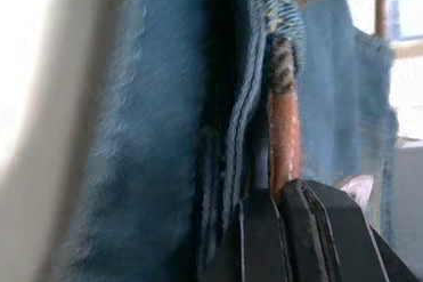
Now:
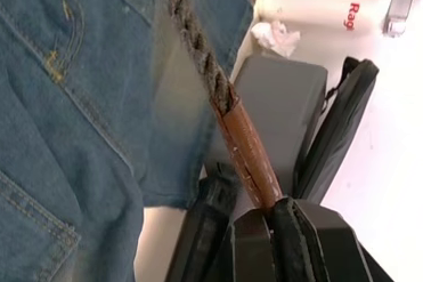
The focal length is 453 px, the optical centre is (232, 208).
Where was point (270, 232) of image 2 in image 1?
on the gripper
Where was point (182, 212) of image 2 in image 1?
out of view
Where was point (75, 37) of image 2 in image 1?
out of view
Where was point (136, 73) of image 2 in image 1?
hidden
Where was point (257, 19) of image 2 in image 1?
hidden
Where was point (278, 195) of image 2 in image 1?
on the gripper
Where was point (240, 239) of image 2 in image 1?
on the gripper
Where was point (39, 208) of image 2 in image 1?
out of view
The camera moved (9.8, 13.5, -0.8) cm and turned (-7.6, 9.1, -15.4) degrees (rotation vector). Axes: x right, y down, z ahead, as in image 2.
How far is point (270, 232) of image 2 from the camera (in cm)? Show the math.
Same point in image 1: it moves with the camera, so can't triangulate
Depth ≈ 7.9 cm
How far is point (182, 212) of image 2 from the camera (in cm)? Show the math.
Same point in image 1: out of view, so can't triangulate
Depth ≈ 55.8 cm
